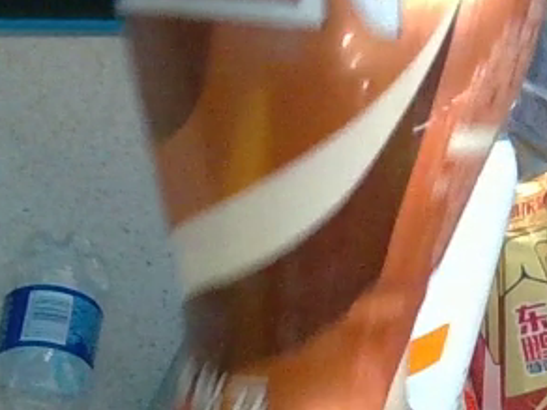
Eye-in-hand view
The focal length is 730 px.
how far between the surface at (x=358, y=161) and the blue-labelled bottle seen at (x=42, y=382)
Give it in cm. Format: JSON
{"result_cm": 35.4}
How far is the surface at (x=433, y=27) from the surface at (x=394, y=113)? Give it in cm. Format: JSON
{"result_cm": 1.0}
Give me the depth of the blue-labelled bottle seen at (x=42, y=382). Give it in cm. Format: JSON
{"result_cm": 39.4}
